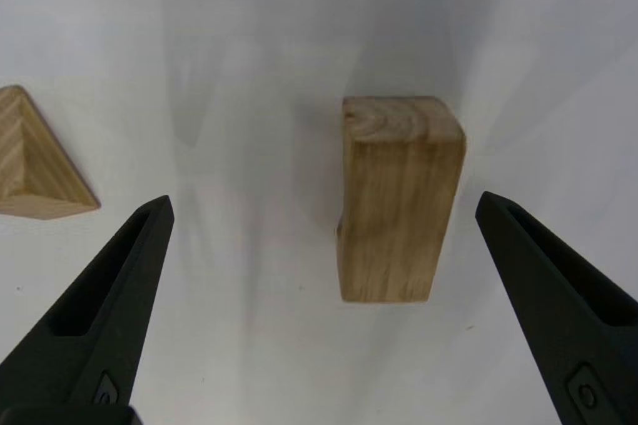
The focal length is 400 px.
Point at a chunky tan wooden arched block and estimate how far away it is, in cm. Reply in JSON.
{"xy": [398, 195], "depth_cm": 10.8}
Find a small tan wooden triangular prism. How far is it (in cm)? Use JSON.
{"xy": [15, 155], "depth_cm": 12.1}
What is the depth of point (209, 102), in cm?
12.6
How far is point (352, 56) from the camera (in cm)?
11.7
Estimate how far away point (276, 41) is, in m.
0.115
